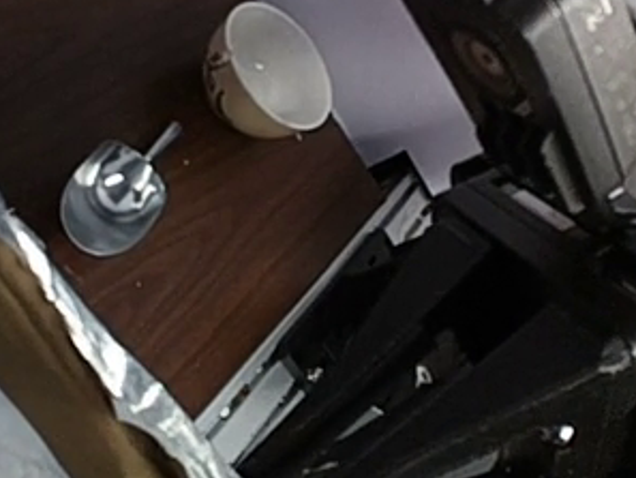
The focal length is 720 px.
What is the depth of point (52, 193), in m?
0.460
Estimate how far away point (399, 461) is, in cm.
13.4
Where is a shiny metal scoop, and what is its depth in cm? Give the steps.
Pixel: (116, 189)
Edge pixels: (94, 152), (157, 215)
Apparent span = sqrt((157 - 94)**2 + (215 - 152)**2) = 89 px
Real span ~ 5.6 cm
Depth = focal length * real span / apparent span = 720 * 5.6 / 89 = 45.3 cm
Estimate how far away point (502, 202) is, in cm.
16.8
